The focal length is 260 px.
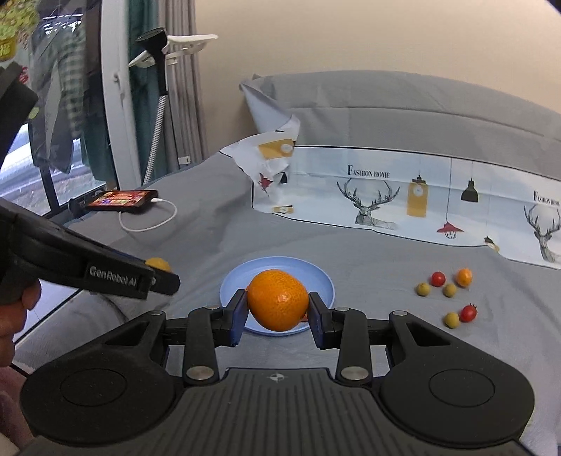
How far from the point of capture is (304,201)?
802 mm

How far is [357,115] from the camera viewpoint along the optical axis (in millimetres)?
691

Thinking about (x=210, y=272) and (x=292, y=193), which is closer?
(x=210, y=272)

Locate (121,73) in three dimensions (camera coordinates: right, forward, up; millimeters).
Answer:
(-691, 832, 712)

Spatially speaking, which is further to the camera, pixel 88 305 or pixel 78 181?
pixel 78 181

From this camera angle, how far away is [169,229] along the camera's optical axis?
461 mm

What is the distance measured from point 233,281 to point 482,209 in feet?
2.305

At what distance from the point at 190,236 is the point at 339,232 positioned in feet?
1.168

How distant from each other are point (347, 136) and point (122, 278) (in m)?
0.741

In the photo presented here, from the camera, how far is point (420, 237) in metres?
0.609

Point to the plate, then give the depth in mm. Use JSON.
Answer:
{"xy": [315, 274], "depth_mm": 486}

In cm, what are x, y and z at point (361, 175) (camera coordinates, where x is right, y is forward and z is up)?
(24.6, 73.9, 17.6)

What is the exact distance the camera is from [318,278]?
47.8cm

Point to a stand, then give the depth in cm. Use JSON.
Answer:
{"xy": [160, 69], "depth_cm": 71.8}

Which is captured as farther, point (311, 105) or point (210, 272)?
point (311, 105)

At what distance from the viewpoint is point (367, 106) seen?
0.670 metres

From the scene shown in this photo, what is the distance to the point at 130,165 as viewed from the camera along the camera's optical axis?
1068 millimetres

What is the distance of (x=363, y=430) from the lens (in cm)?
3.8

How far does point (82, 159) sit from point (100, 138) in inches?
16.42
